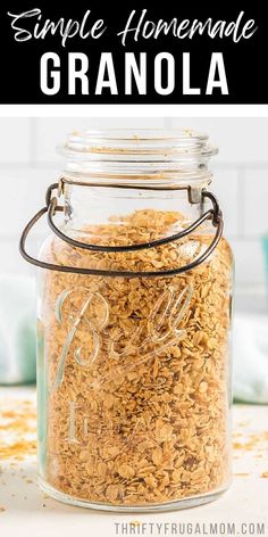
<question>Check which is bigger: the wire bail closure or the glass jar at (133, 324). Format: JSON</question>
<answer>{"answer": "glass jar"}</answer>
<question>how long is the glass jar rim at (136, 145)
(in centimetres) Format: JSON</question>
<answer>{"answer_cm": 8.2}</answer>
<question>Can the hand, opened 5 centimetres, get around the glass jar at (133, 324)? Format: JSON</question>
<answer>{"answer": false}</answer>
